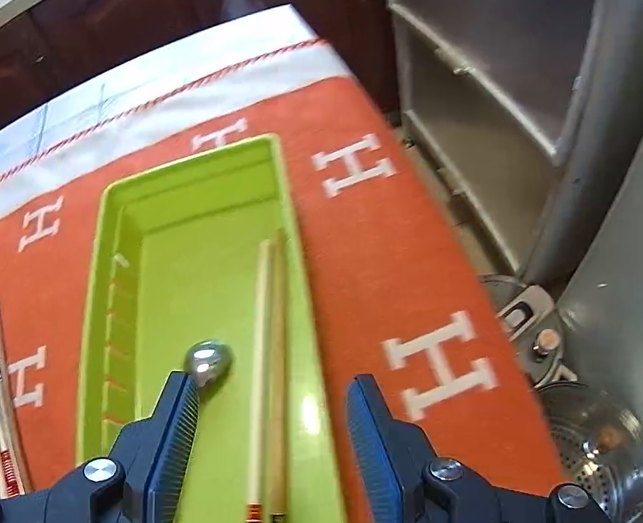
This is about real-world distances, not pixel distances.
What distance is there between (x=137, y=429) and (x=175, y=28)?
35.97 inches

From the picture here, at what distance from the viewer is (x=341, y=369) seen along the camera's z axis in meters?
0.22

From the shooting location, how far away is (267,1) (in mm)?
809

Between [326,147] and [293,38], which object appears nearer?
[326,147]

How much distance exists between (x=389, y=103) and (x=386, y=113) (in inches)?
1.34

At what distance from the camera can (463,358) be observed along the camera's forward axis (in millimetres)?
208

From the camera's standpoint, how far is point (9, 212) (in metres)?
0.34

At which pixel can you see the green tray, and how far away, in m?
[107, 247], 0.237 m

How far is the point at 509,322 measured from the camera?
732 mm

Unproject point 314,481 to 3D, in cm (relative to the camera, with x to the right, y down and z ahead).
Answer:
(-0.1, 10.1, 18.4)

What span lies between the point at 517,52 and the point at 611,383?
530mm

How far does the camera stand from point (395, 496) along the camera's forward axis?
0.07 m

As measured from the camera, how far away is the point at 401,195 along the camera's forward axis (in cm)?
27.0

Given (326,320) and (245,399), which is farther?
(326,320)

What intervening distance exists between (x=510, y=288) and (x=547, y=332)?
0.14m

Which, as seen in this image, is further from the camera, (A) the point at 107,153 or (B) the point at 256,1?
(B) the point at 256,1

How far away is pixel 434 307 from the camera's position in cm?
22.6

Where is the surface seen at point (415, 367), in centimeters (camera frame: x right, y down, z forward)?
(4.8, 5.2, 21.0)
